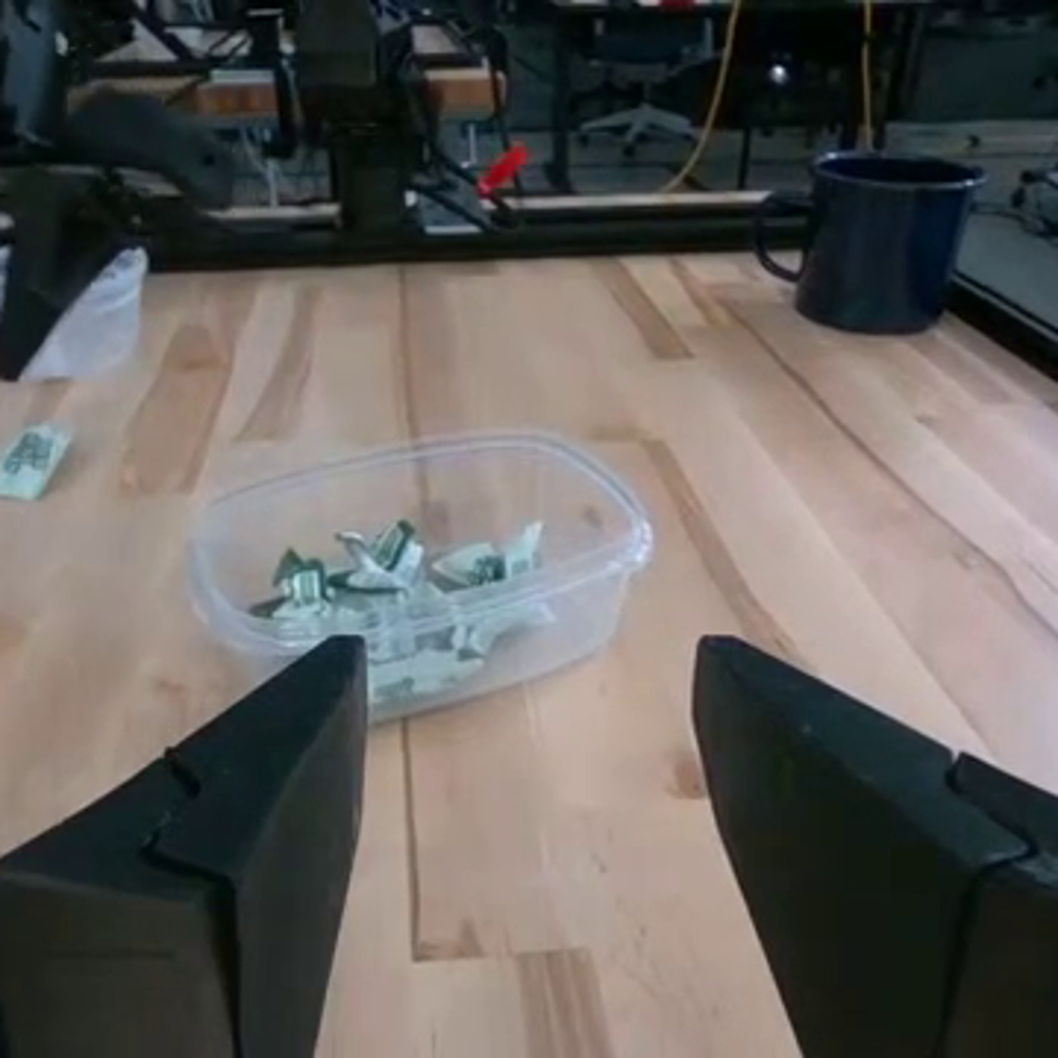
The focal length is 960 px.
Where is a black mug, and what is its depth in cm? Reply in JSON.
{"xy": [889, 207], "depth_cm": 54.4}
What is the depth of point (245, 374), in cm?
53.2
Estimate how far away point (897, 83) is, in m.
3.904
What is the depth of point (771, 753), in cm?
8.7
